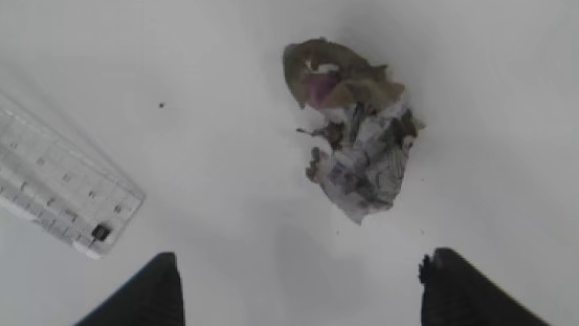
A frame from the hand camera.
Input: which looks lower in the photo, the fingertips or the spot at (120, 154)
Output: the fingertips
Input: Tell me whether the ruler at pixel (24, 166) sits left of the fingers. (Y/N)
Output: Y
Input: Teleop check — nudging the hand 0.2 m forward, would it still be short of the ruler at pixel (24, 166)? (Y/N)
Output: N
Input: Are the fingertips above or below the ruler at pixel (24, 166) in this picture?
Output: below
